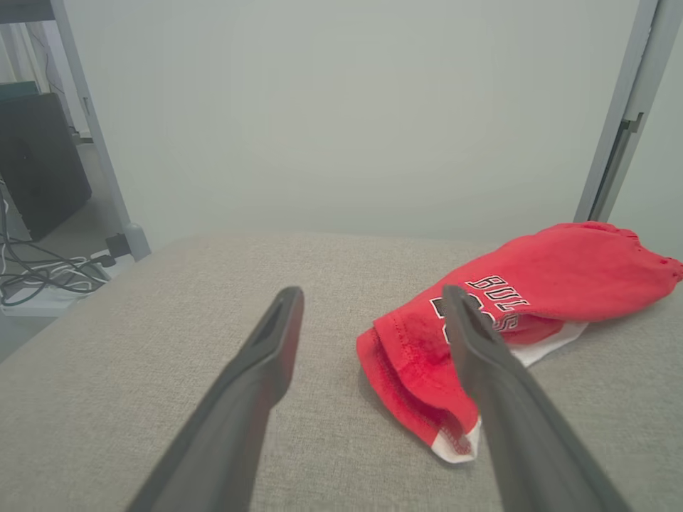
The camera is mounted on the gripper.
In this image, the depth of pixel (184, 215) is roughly 80.7 centimetres.
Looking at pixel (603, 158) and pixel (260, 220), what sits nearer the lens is pixel (603, 158).
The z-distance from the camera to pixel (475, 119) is 60.7 centimetres.
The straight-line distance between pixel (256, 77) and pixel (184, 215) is 34.1 centimetres.
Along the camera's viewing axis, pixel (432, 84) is 59.5 centimetres out.
